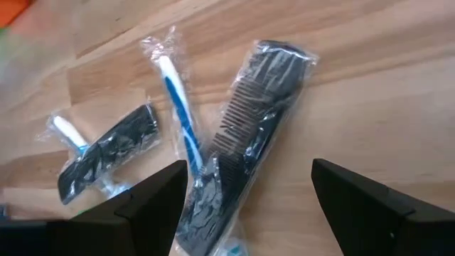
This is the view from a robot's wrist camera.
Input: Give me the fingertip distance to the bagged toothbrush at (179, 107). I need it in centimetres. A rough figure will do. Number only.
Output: 7
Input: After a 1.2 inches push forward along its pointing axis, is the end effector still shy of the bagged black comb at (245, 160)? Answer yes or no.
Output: no
